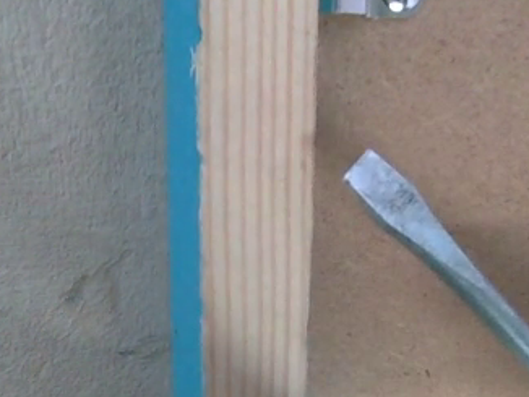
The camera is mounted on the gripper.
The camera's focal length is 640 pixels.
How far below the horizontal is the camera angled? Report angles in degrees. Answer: 72 deg
